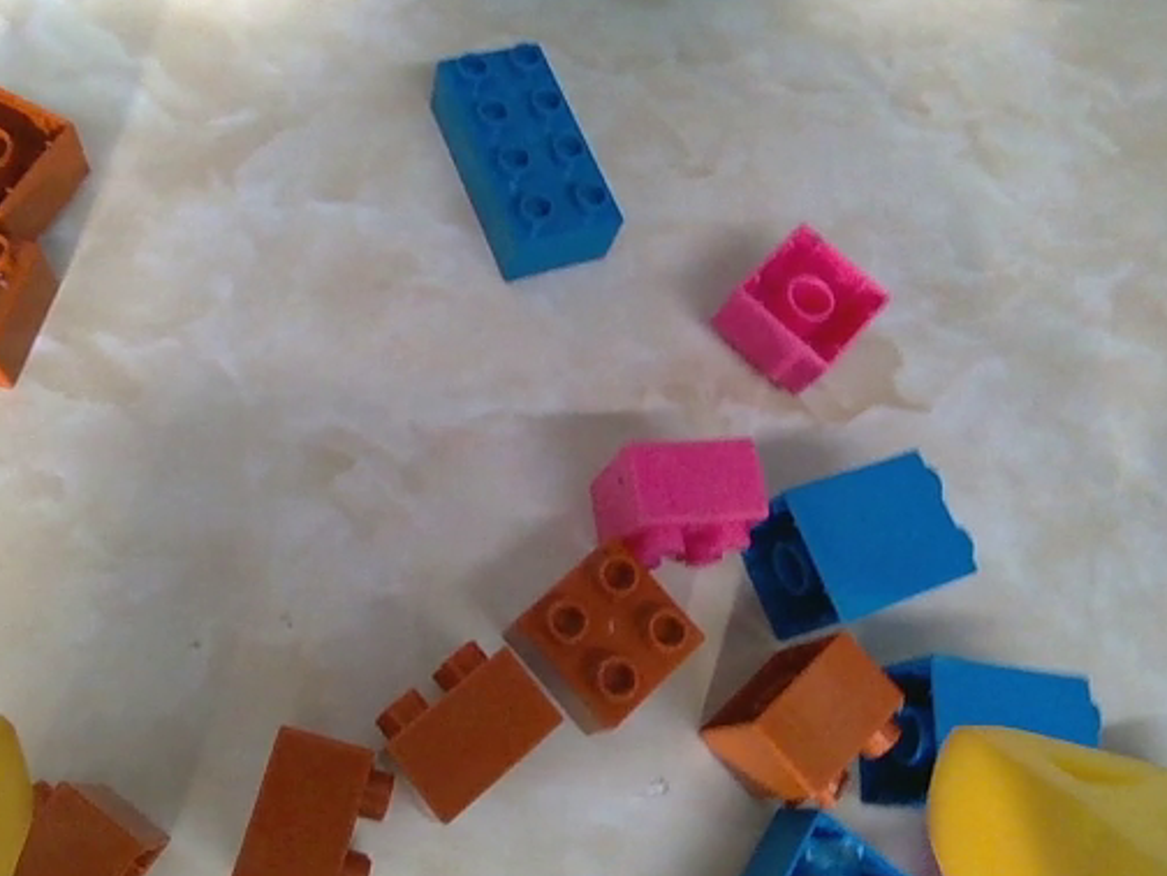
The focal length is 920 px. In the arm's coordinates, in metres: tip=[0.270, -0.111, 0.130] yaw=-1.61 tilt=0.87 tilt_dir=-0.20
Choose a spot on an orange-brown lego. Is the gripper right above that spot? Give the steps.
Orange-brown lego: at (297, 867)
Going straight down, the gripper lands at: (391, 794)
Gap right in the image ≈ -0.018 m
Gap up in the image ≈ -0.013 m
Image right, in the arm's axes = (cos(yaw), sin(yaw)) = (cos(-1.61), sin(-1.61)) = (-0.039, -0.999)
Image up, in the arm's axes = (-sin(yaw), cos(yaw)) = (0.999, -0.039)
Move = gap right × image right + gap up × image up = -0.018 × (-0.039, -0.999) + (-0.013) × (0.999, -0.039) = (-0.012, 0.018) m
Goal = tip + move = (0.270, -0.111) + (-0.012, 0.018) = (0.258, -0.093) m
Length of the move = √((-0.012)² + 0.018²) = 0.022 m
Lined up (within 0.02 m)? 0.022 ≥ 0.02, so no
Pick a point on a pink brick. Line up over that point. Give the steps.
Pink brick: at (802, 307)
Going straight down, the gripper lands at: (391, 794)
Gap right in the image ≈ 0.108 m
Gap up in the image ≈ 0.125 m
Image right, in the arm's axes = (cos(yaw), sin(yaw)) = (cos(-1.61), sin(-1.61)) = (-0.039, -0.999)
Image up, in the arm's axes = (-sin(yaw), cos(yaw)) = (0.999, -0.039)
Move = gap right × image right + gap up × image up = 0.108 × (-0.039, -0.999) + 0.125 × (0.999, -0.039) = (0.121, -0.113) m
Goal = tip + move = (0.270, -0.111) + (0.121, -0.113) = (0.391, -0.224) m
Length of the move = √(0.121² + (-0.113)²) = 0.166 m
Lined up before the move (within 0.02 m)? 0.166 ≥ 0.02, so no
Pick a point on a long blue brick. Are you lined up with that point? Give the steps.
Long blue brick: at (540, 195)
Going straight down, the gripper lands at: (391, 794)
Gap right in the image ≈ 0.034 m
Gap up in the image ≈ 0.147 m
Image right, in the arm's axes = (cos(yaw), sin(yaw)) = (cos(-1.61), sin(-1.61)) = (-0.039, -0.999)
Image up, in the arm's axes = (-sin(yaw), cos(yaw)) = (0.999, -0.039)
Move = gap right × image right + gap up × image up = 0.034 × (-0.039, -0.999) + 0.147 × (0.999, -0.039) = (0.146, -0.040) m
Goal = tip + move = (0.270, -0.111) + (0.146, -0.040) = (0.416, -0.151) m
Length of the move = √(0.146² + (-0.040)²) = 0.151 m
Lined up (within 0.02 m)? 0.151 ≥ 0.02, so no
